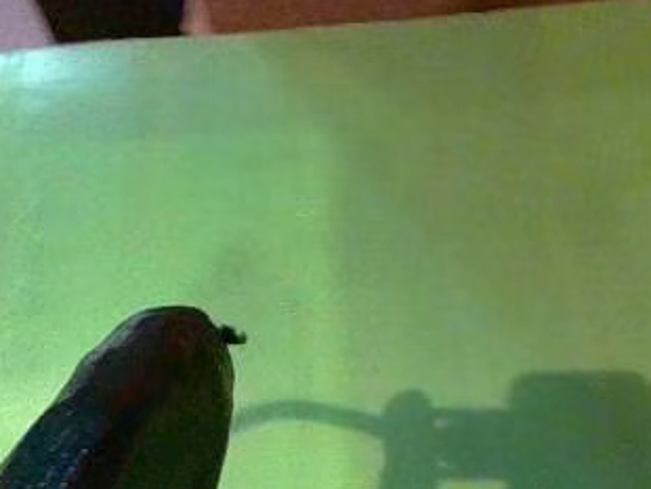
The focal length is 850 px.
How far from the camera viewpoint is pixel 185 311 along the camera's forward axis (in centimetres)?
9.8

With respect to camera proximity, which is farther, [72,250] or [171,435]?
[72,250]

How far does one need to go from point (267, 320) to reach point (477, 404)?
0.080 metres

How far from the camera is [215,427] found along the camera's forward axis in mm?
93

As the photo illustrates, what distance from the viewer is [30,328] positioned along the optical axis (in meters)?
0.311

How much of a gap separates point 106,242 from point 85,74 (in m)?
0.093

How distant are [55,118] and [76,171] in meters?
0.032

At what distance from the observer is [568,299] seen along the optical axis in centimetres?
29.9

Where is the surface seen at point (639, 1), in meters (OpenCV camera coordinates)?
(0.151, -0.118, 0.397)

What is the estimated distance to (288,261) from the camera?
319 mm

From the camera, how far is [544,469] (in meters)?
0.264

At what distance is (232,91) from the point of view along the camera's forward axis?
375 millimetres

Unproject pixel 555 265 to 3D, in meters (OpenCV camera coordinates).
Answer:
(0.086, 0.008, 0.308)

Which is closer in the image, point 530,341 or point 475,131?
point 530,341

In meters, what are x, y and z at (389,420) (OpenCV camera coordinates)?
(0.022, 0.059, 0.279)

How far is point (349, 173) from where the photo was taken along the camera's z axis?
34.3 cm

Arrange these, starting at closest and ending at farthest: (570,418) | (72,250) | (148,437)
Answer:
1. (148,437)
2. (570,418)
3. (72,250)

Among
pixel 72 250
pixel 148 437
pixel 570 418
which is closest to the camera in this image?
pixel 148 437

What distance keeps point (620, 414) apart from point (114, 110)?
0.238 m

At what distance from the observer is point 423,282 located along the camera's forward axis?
12.16 inches

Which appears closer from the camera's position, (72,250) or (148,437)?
(148,437)

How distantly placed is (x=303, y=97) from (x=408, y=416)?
156 mm

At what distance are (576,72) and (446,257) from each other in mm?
119
